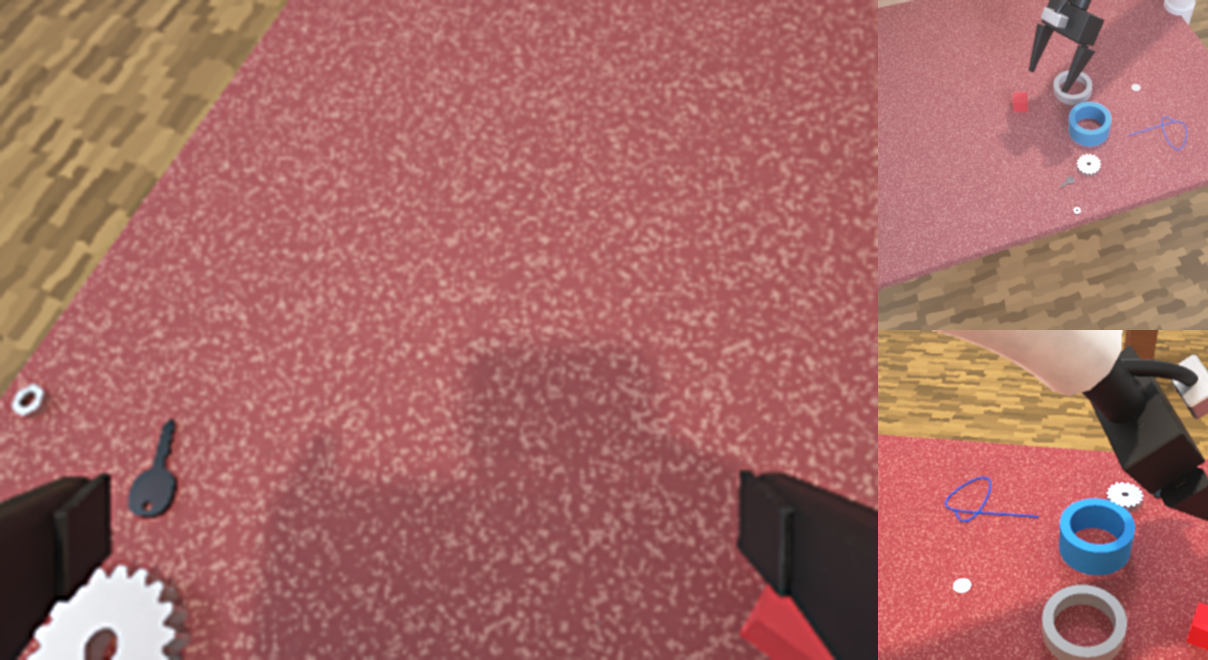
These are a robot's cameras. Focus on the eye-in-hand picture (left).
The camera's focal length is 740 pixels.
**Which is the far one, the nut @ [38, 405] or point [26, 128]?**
point [26, 128]

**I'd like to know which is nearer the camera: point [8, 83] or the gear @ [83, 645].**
gear @ [83, 645]

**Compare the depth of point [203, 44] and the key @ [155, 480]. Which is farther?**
point [203, 44]

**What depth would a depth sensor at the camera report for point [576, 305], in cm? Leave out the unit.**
33.7

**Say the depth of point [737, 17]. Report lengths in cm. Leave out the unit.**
40.2

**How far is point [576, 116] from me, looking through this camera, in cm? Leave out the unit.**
38.9

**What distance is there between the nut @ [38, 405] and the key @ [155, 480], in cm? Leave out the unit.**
7.5

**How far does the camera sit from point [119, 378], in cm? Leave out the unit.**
36.2

